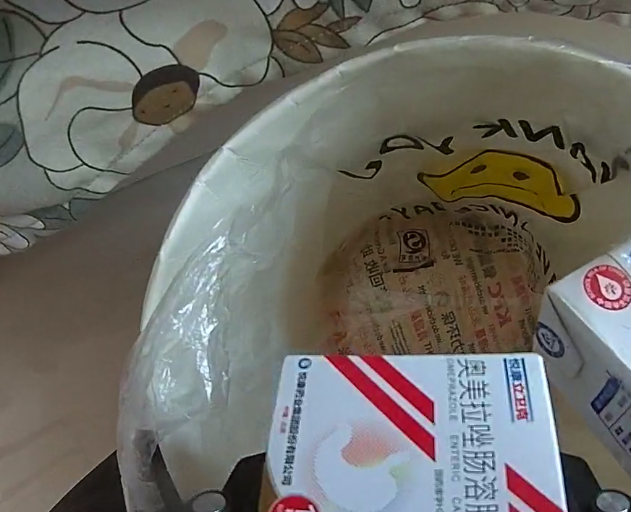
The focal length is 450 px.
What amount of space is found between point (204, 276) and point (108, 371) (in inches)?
15.60

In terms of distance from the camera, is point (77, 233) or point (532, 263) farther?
point (77, 233)

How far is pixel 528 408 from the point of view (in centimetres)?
7.7

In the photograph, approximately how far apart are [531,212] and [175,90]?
0.766ft

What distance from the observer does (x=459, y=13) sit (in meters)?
0.15

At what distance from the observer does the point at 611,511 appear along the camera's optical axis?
0.193 feet

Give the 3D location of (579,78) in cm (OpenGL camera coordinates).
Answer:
(9.1, 6.9, -13.2)

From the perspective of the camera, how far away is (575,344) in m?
0.10

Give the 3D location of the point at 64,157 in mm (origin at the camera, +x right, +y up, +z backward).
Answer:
(-86, 35, -130)

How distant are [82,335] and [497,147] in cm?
46.8

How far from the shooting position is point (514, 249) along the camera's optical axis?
0.33m

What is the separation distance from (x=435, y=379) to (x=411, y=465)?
2.0 cm

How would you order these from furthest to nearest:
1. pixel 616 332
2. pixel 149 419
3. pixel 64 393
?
pixel 64 393
pixel 149 419
pixel 616 332

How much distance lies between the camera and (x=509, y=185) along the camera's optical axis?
0.833ft

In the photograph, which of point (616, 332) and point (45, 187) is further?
point (45, 187)

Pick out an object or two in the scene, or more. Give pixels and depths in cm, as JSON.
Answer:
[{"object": "floral bed skirt", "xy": [136, 17], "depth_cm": 10.7}]

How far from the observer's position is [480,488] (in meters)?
0.07

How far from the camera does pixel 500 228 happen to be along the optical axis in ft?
1.08
